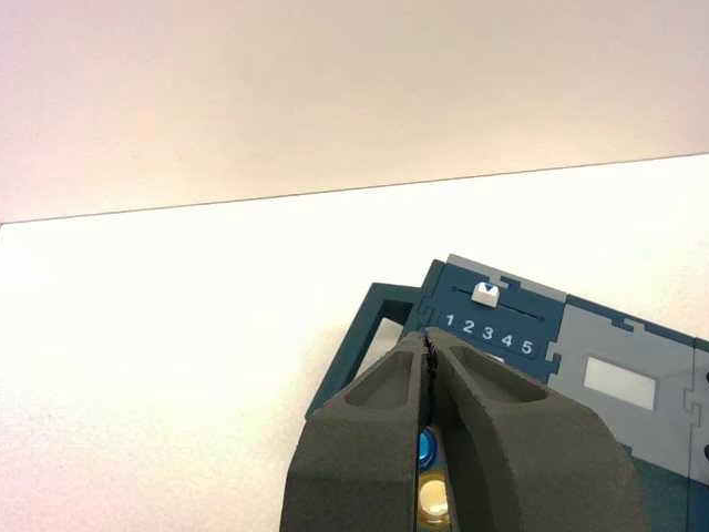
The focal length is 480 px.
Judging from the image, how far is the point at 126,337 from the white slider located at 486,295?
33 cm.
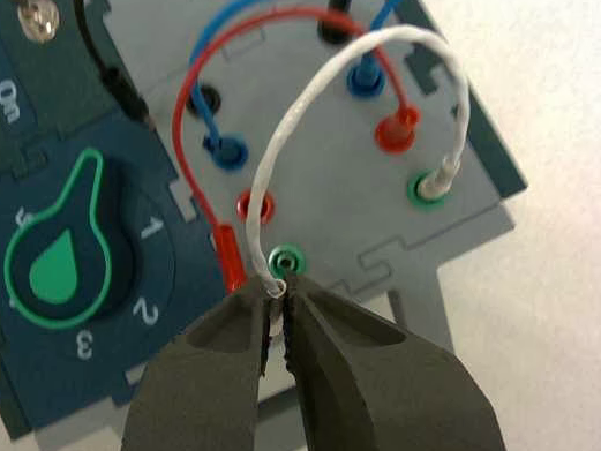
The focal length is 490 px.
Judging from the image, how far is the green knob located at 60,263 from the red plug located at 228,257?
6 cm.
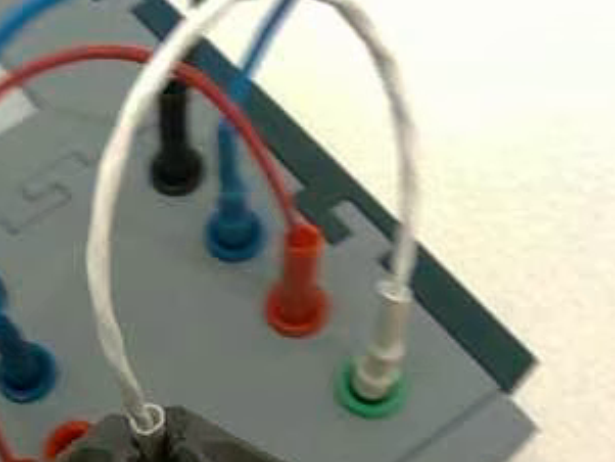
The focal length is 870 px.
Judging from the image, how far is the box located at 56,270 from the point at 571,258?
18 cm.
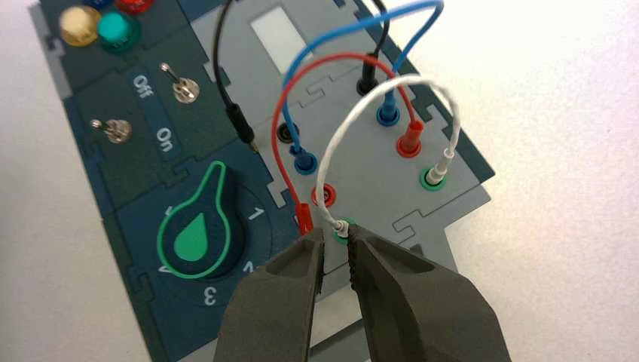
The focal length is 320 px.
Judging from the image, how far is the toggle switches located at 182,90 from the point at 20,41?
31 cm.
